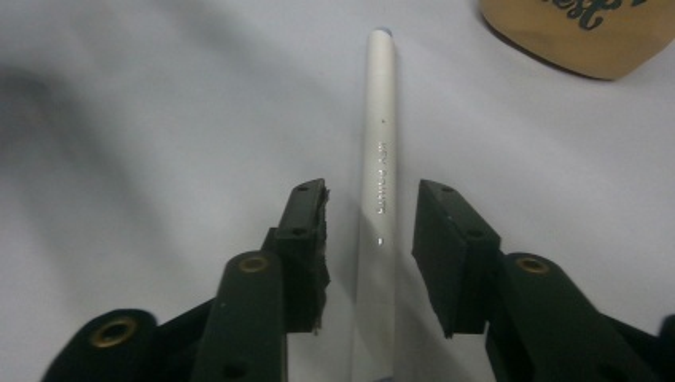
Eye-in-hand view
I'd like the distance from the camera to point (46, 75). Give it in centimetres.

16.5 centimetres

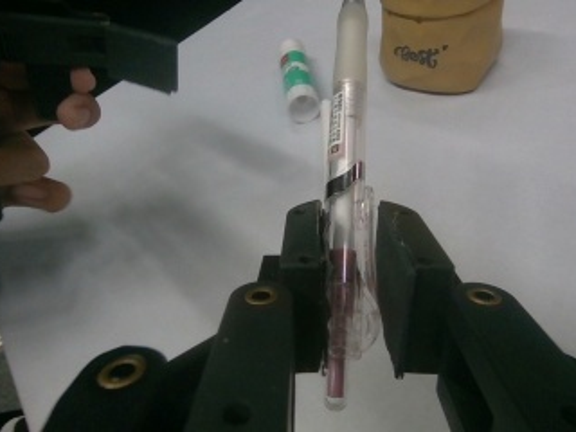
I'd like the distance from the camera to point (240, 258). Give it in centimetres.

23.6 centimetres

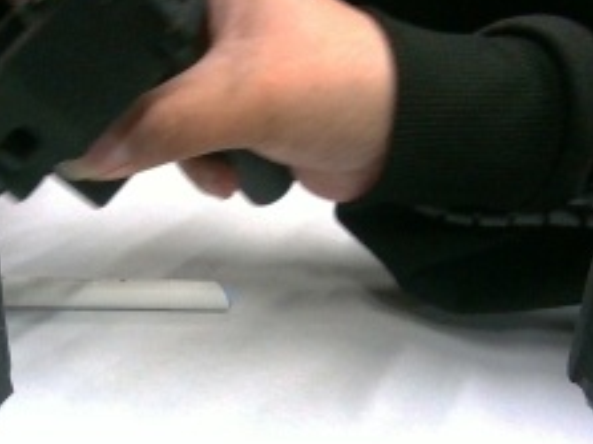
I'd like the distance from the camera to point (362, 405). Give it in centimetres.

22.8 centimetres

